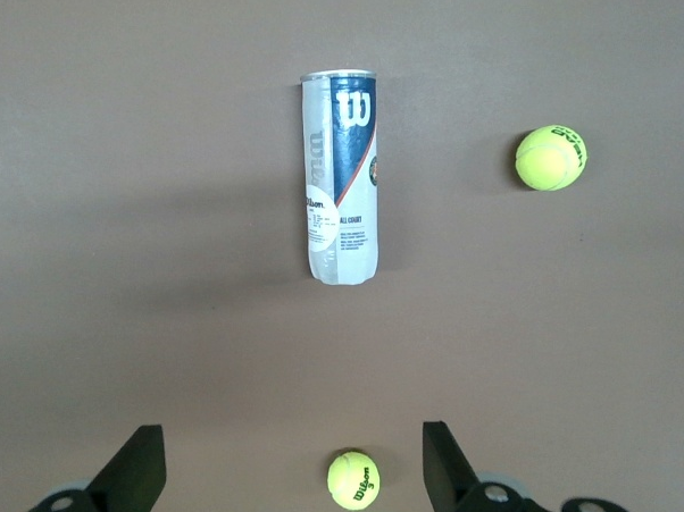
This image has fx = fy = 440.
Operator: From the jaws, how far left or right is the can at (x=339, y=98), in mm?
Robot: 28 mm right
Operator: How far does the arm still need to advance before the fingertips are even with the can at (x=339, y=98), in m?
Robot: 0.266 m
